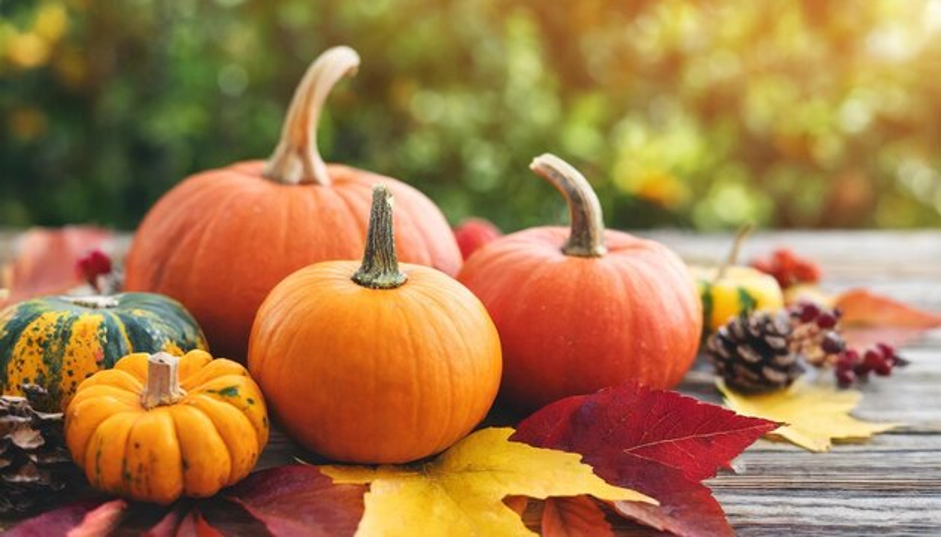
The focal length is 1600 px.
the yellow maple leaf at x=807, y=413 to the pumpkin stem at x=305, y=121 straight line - 0.304 m
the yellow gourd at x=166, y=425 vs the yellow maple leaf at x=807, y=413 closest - the yellow gourd
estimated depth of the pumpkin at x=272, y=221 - 0.822 m
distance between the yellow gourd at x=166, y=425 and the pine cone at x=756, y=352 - 0.323 m
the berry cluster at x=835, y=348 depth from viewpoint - 0.867 m
